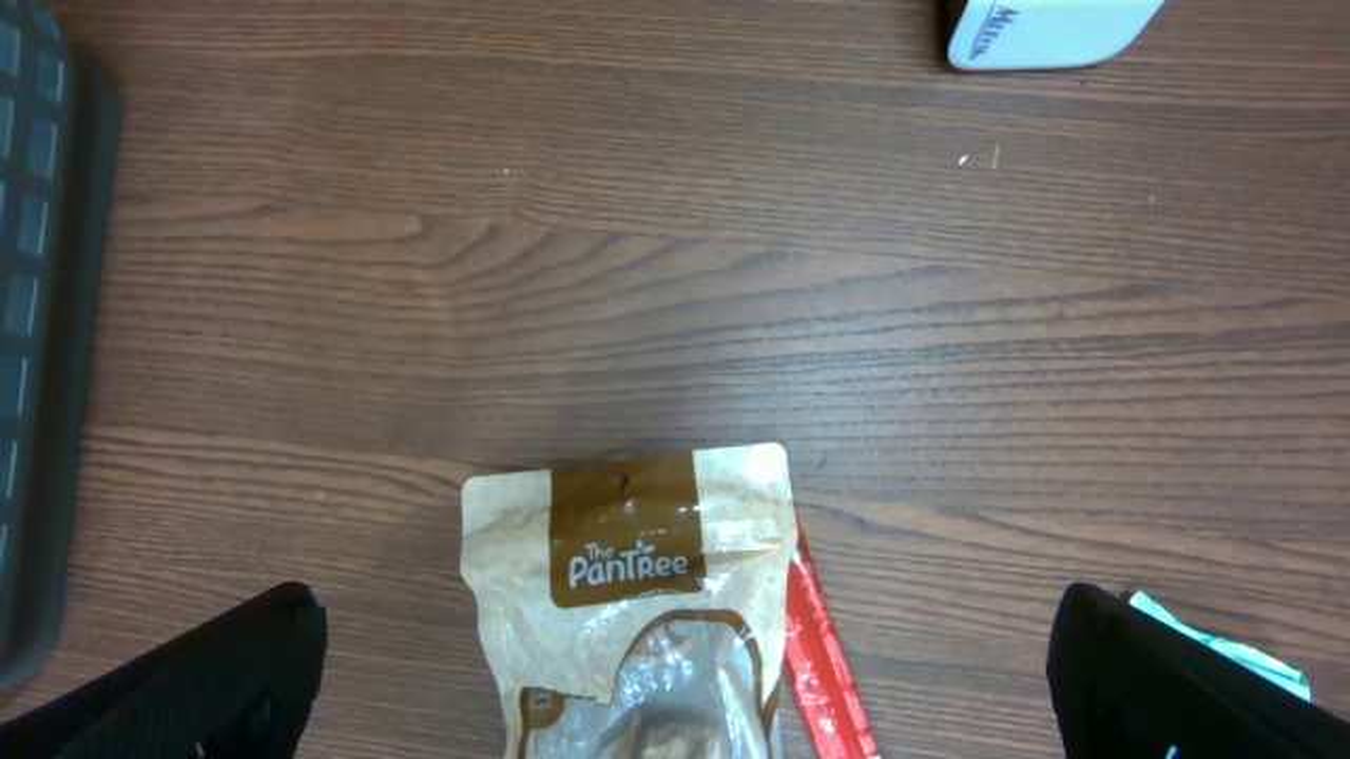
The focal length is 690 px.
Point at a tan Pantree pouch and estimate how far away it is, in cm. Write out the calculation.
Position in the image: (625, 559)
Edges: (477, 601), (783, 601)
Span in the image = 783 - 477 = 306 px
Actual span ≈ 14.2 cm
Distance = focal length × actual span / span in the image = 690 × 14.2 / 306 = 32.0 cm
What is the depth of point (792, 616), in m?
0.319
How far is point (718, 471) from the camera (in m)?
0.323
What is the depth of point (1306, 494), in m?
0.326
